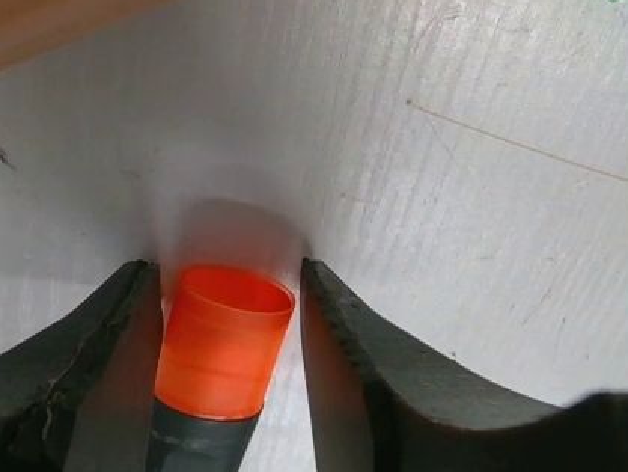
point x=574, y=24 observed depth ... 0.131 m
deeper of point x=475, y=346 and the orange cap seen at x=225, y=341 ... point x=475, y=346
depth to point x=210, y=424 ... 0.139 m
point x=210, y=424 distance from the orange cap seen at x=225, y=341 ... 0.019 m
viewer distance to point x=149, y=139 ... 0.133 m
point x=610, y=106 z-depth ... 0.142 m
